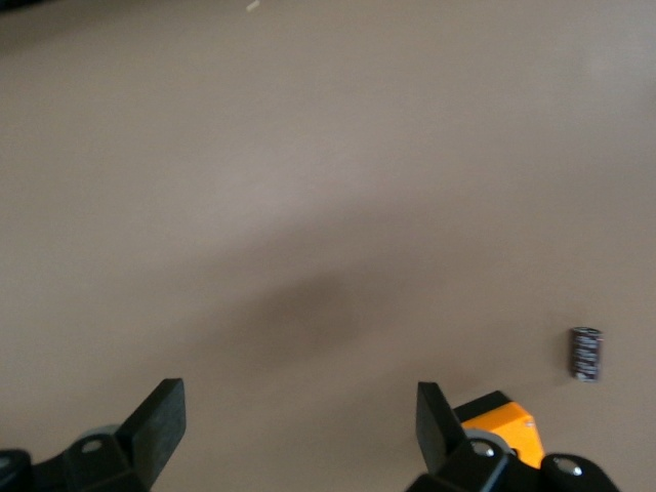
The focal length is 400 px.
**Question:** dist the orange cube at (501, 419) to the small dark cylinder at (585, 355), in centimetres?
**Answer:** 13.8 centimetres

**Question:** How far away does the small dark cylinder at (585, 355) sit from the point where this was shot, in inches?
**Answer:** 18.9 inches

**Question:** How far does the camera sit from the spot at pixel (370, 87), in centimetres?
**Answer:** 44.1 centimetres

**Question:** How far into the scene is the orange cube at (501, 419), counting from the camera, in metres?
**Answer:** 0.448 metres

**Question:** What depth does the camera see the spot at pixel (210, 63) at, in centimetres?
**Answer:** 42.0 centimetres

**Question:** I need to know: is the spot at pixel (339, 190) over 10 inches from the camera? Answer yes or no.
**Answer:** yes

